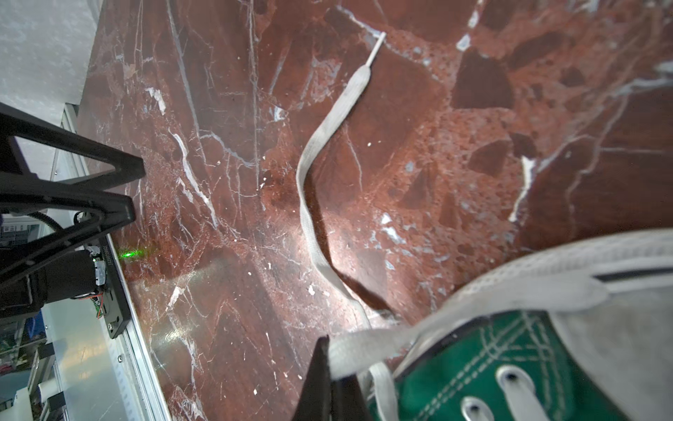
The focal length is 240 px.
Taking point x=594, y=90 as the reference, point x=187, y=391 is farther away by 17.6cm.
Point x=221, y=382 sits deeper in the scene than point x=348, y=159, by 8.4cm.
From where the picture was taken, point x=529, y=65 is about 10.2cm away.
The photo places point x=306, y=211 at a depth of 16.0cm.
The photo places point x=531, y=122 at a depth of 10.3cm.
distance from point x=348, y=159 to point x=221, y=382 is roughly 23.7cm
